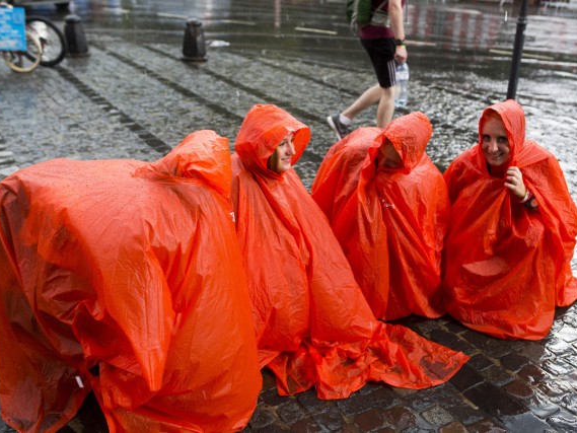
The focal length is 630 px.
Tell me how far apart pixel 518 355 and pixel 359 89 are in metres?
6.26

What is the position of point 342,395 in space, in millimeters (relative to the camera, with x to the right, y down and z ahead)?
(262, 876, 3085)

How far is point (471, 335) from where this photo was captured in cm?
364

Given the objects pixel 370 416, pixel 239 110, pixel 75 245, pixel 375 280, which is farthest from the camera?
pixel 239 110

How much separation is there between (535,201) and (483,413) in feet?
4.10

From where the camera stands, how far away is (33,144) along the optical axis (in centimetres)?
659

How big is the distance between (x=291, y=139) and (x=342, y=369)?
1208 millimetres

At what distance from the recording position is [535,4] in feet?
73.2

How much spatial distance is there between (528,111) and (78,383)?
7.21 metres

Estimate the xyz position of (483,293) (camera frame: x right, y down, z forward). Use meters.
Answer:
(1.14, 0.45, 3.68)

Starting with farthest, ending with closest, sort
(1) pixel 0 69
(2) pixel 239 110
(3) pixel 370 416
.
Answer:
(1) pixel 0 69, (2) pixel 239 110, (3) pixel 370 416

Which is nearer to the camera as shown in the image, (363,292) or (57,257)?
(57,257)

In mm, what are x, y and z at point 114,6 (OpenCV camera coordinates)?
(-4893, -5890, 17818)

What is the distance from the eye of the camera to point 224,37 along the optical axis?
43.1 feet

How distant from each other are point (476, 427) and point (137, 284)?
1.68 metres

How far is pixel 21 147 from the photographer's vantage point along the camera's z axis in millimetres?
6479

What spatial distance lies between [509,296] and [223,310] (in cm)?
184

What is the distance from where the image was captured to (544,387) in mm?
3182

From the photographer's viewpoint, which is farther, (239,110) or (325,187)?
(239,110)

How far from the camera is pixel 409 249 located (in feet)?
12.0

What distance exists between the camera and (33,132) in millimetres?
6972

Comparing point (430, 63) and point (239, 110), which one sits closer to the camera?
point (239, 110)

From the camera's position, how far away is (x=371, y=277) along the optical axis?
3.63 metres
